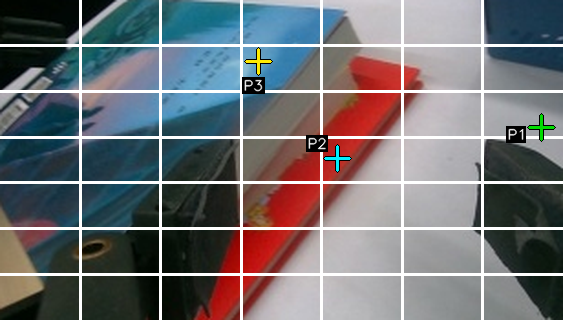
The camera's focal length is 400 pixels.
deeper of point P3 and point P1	Point P3
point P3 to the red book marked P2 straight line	6.0 cm
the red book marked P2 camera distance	18.4 cm
